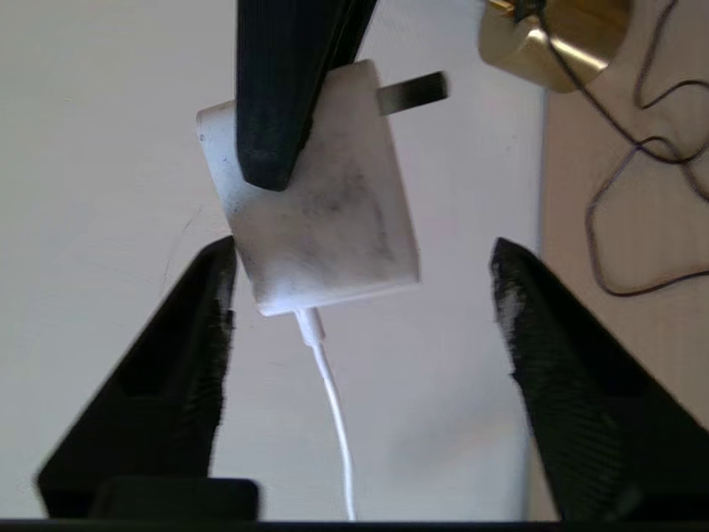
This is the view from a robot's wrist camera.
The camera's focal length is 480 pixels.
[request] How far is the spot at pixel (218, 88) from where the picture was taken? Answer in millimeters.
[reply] About 439 millimeters.
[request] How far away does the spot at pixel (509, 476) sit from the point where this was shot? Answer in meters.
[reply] 0.502 meters, roughly.
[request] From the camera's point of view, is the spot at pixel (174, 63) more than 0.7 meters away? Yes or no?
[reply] No.
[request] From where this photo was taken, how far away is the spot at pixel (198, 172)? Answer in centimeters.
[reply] I'd say 41.9 centimeters.
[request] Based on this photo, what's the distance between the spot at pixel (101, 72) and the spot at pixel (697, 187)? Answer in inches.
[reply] My estimate is 19.9 inches.
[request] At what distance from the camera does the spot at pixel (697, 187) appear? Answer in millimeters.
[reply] 413 millimeters or so.
